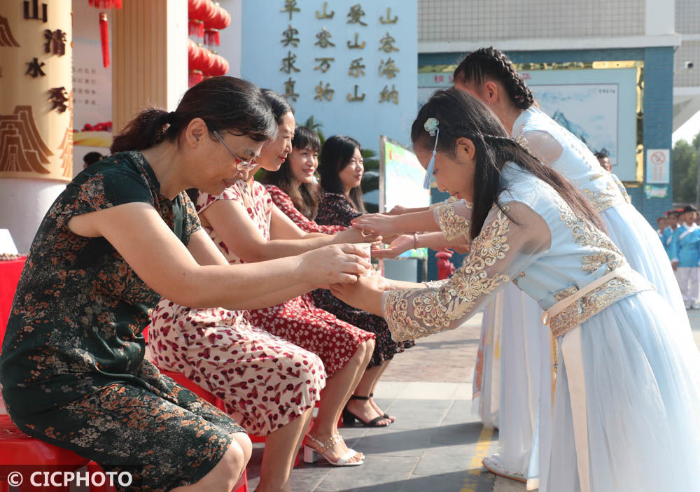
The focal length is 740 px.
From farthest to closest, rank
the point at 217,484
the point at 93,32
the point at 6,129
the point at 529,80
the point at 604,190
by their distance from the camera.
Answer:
1. the point at 529,80
2. the point at 93,32
3. the point at 6,129
4. the point at 604,190
5. the point at 217,484

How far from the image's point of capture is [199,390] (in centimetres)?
271

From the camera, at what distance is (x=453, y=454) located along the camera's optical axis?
3.76 metres

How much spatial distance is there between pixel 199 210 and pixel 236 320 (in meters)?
0.44

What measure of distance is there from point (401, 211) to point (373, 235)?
1.31 feet

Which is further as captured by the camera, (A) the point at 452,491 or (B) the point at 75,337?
(A) the point at 452,491

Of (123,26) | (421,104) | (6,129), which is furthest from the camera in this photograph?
(123,26)

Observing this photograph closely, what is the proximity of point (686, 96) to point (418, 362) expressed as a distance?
15.8 meters

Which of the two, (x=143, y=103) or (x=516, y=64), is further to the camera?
(x=516, y=64)

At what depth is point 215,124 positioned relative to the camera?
2008 millimetres

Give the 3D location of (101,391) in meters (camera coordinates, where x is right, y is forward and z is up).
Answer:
(-0.60, 1.80, -0.35)

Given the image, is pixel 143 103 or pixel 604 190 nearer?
pixel 604 190

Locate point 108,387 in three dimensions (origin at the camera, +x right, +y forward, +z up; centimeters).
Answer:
(-59, 181, -34)

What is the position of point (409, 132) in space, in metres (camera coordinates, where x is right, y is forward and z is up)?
(0.19, 2.40, 0.37)

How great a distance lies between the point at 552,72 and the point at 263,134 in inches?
596

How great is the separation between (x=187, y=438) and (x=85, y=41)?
8.03 m

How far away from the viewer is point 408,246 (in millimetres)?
3451

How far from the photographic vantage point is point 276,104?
319 cm

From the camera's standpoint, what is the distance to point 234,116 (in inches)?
79.4

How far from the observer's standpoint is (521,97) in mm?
2971

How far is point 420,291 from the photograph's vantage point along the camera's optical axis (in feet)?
7.07

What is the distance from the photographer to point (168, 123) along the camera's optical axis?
2.09 metres

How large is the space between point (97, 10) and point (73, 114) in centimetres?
125
